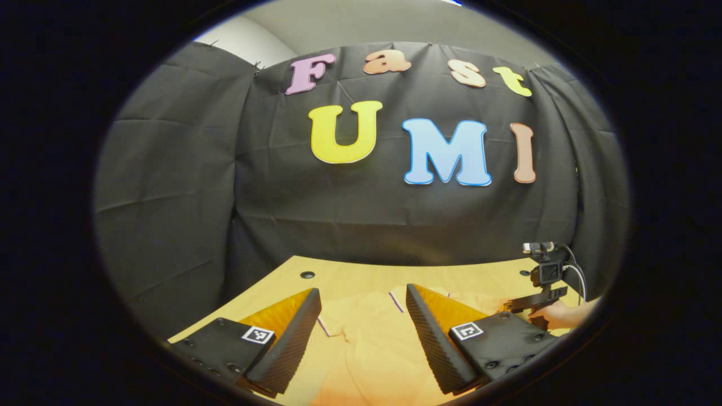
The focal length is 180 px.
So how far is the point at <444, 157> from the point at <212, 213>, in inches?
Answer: 47.3 inches
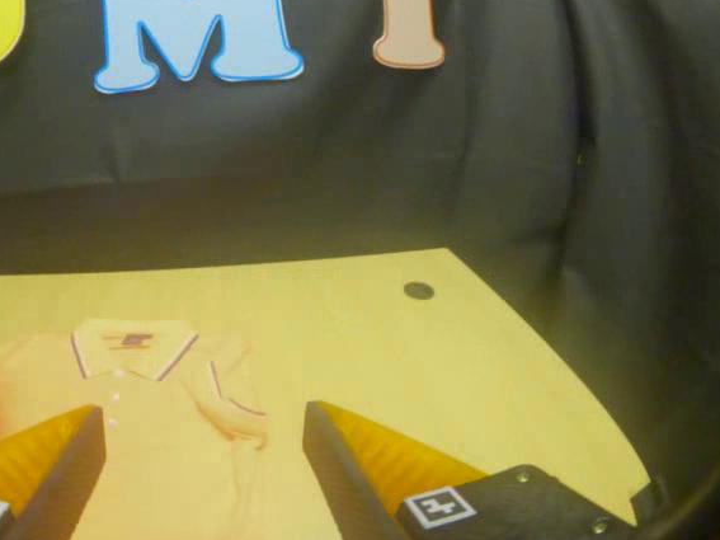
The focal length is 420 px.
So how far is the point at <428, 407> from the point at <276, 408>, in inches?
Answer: 7.4 inches
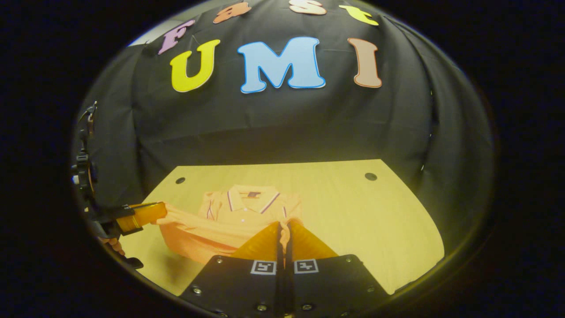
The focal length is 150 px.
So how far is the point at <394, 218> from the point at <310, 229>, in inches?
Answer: 10.8 inches
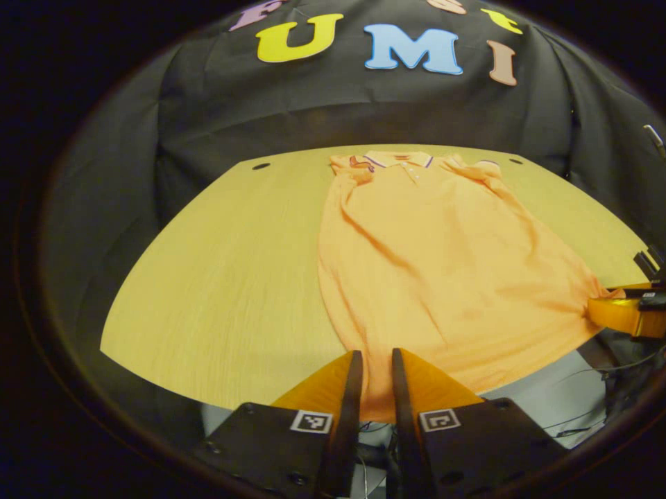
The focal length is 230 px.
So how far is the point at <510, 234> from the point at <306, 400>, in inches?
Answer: 12.4 inches
